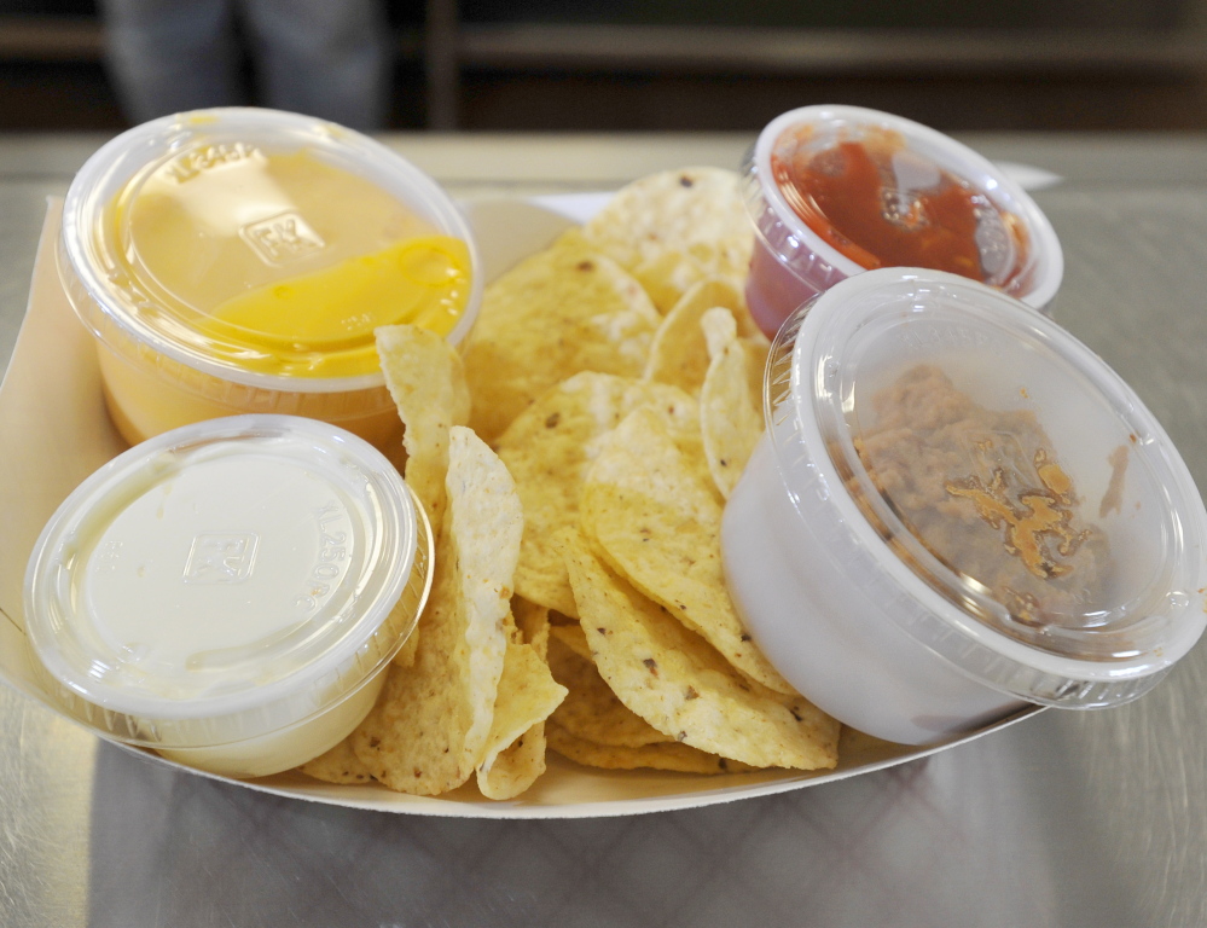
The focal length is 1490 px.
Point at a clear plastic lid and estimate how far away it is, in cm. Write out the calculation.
Location: (265, 247)
Opposite edges: (65, 221), (479, 272)
Apparent span = sqrt((479 - 65)^2 + (272 - 221)^2) = 417 px
Actual span ≈ 9.1 cm
Depth = focal length * actual span / apparent span = 1490 * 9.1 / 417 = 32.5 cm
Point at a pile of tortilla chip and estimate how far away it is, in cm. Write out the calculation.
Location: (587, 516)
Opposite edges: (520, 792), (645, 178)
Apparent span = sqrt((645 - 520)^2 + (792 - 178)^2) = 627 px
Actual span ≈ 13.0 cm
Depth = focal length * actual span / apparent span = 1490 * 13.0 / 627 = 30.9 cm
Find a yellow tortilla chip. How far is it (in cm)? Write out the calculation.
Location: (453, 637)
Opposite edges: (413, 793), (493, 456)
Apparent span = sqrt((493 - 413)^2 + (793 - 456)^2) = 346 px
Actual span ≈ 6.6 cm
Depth = focal length * actual span / apparent span = 1490 * 6.6 / 346 = 28.4 cm
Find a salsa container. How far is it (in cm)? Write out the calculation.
Location: (820, 261)
Opposite edges: (748, 208), (1043, 213)
Apparent span = sqrt((1043 - 748)^2 + (213 - 208)^2) = 295 px
Actual span ≈ 6.9 cm
Depth = focal length * actual span / apparent span = 1490 * 6.9 / 295 = 34.9 cm
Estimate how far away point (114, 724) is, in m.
0.264
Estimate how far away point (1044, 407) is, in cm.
29.7
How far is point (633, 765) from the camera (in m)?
0.302
